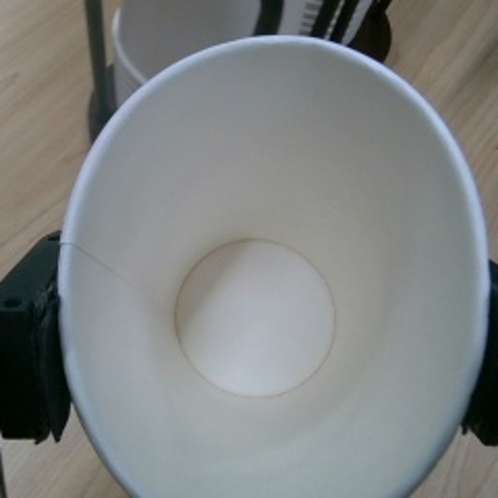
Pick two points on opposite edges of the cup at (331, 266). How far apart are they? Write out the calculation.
Actual span ≈ 6.9 cm
Edge pixels: (61, 266), (486, 266)
Span in pixels = 486 − 61 = 425 px
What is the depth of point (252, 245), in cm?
14.5
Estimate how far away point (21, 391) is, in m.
0.069
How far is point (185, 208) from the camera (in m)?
0.112
